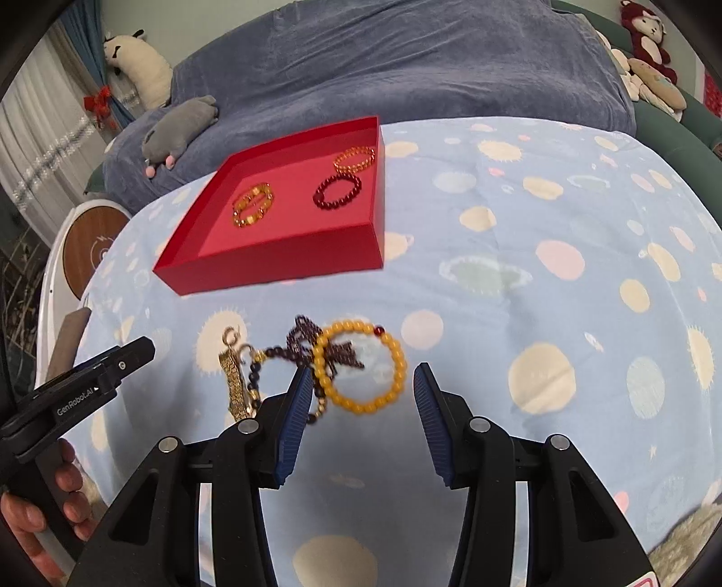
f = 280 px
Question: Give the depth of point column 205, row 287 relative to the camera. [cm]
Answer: Estimated at 26.1 cm.

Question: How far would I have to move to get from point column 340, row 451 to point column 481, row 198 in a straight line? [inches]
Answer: Best guess: 10.1 in.

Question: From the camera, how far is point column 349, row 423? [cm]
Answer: The camera is 16.6 cm from point column 349, row 423.

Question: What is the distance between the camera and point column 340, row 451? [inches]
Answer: Roughly 6.2 in.

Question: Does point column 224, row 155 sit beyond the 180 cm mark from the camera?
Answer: No

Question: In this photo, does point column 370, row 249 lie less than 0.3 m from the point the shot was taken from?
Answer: Yes

